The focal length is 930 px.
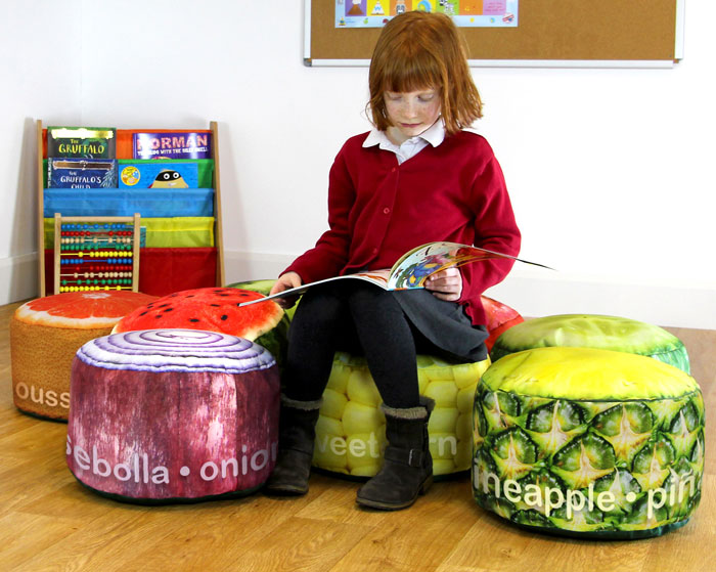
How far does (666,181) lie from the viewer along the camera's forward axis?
3080mm

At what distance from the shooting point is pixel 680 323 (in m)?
3.11

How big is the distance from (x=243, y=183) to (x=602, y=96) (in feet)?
4.41

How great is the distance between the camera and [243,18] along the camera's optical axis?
11.3 feet

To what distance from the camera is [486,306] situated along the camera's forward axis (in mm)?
2025

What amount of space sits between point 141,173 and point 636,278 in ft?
5.82

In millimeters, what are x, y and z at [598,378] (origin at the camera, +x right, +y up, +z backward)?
(341, -130, -1317)

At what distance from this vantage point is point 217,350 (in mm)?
1441

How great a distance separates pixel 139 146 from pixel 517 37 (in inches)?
54.8

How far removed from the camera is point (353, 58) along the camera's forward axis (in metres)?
3.31

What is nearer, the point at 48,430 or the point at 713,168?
the point at 48,430

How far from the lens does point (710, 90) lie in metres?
3.02

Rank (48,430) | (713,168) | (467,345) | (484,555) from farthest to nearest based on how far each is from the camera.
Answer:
(713,168)
(48,430)
(467,345)
(484,555)

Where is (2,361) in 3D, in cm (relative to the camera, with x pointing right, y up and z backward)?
(-91, -19, -240)

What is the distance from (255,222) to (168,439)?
224 centimetres

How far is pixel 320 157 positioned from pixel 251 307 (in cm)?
179

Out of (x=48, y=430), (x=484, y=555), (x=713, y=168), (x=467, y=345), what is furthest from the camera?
(x=713, y=168)

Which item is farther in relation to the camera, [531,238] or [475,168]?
[531,238]

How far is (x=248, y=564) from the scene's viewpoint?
4.01 ft

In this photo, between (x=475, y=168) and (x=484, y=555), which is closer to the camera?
(x=484, y=555)

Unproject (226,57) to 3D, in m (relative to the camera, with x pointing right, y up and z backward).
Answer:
(-0.49, 0.85, -3.48)

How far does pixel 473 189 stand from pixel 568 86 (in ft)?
5.53

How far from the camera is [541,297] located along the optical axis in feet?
10.7
